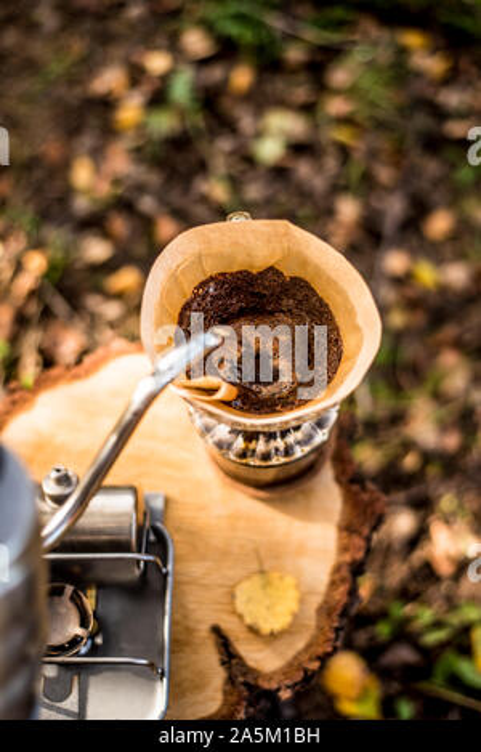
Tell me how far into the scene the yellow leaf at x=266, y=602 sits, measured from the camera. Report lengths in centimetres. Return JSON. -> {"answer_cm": 65.3}
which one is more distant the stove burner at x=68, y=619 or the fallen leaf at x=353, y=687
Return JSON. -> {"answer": "fallen leaf"}
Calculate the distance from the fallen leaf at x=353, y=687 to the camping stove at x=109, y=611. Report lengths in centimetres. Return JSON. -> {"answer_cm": 26.3}
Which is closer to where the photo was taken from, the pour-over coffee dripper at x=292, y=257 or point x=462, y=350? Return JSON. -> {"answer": "pour-over coffee dripper at x=292, y=257"}
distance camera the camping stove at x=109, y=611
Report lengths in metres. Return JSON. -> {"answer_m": 0.634}
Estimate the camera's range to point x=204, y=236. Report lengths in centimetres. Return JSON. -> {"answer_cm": 61.5}
